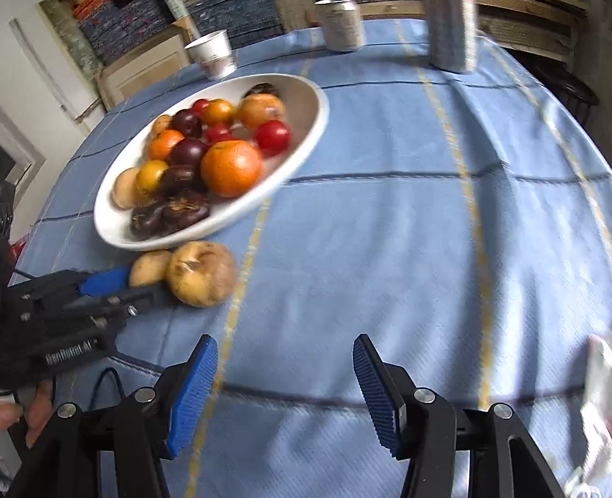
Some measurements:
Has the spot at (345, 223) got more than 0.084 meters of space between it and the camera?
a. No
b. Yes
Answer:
b.
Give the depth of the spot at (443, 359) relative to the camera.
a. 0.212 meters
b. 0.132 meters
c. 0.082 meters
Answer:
b.
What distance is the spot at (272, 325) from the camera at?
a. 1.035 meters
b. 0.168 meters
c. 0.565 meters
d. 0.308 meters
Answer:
b.
